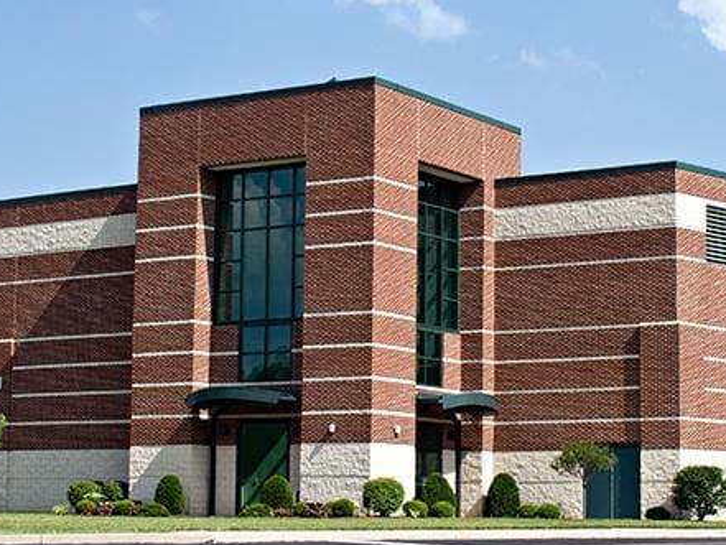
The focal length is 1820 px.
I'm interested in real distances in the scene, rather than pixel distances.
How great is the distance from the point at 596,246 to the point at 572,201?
1.64m

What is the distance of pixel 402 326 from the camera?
52.4m

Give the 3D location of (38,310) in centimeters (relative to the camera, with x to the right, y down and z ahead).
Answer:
(-1073, 126, 6012)

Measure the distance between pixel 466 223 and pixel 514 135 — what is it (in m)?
3.78

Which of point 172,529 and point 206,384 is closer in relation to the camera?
point 172,529

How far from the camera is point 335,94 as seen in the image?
52879 mm

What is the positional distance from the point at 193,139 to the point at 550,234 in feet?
37.0

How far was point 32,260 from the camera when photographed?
198 feet

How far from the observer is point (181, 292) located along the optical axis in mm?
54590

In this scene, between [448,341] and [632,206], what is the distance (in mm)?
6954

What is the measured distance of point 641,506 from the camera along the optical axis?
53357 millimetres

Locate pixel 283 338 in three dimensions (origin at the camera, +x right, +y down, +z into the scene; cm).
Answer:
(-233, 194, 5371)

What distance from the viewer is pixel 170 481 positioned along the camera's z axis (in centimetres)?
5351

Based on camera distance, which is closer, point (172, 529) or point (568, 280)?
point (172, 529)

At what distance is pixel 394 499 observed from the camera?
50.3 m

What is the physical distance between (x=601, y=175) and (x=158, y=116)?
13.7 m

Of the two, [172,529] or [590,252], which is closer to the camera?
[172,529]

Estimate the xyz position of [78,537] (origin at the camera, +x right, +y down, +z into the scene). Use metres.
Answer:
(-5.32, 4.95, 34.07)

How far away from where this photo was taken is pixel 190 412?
54.3 metres

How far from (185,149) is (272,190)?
301 centimetres

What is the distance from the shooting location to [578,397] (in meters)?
54.8
